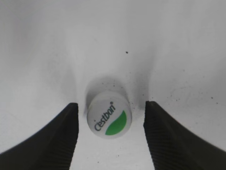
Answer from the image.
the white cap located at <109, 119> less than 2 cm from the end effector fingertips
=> Yes
